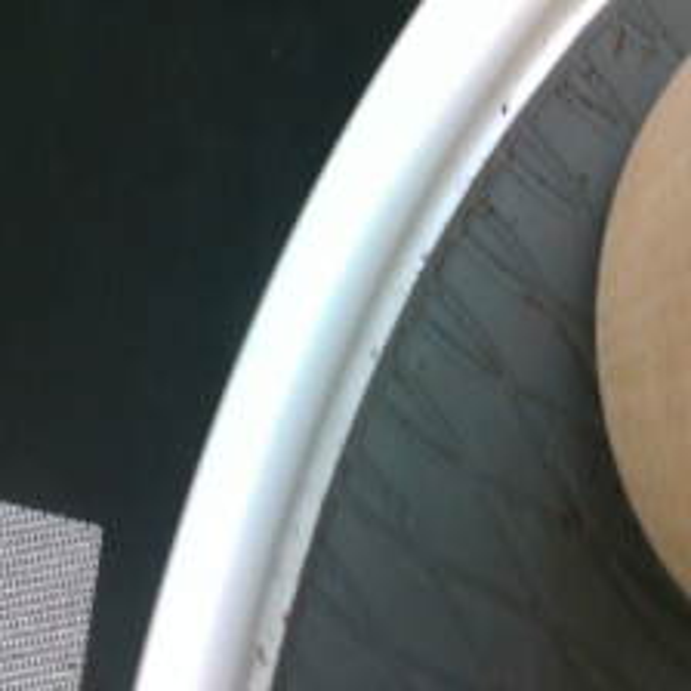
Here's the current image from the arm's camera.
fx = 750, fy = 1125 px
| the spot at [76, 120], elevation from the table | 0 centimeters. |
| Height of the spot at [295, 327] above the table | 18 centimeters. |
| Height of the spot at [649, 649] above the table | 17 centimeters. |
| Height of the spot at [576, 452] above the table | 17 centimeters. |
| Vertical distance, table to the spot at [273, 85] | 0 centimeters. |
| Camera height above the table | 28 centimeters. |
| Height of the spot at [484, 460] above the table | 17 centimeters. |
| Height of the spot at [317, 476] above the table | 18 centimeters. |
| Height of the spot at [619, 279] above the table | 19 centimeters. |
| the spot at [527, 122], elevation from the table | 18 centimeters. |
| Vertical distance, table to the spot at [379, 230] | 18 centimeters. |
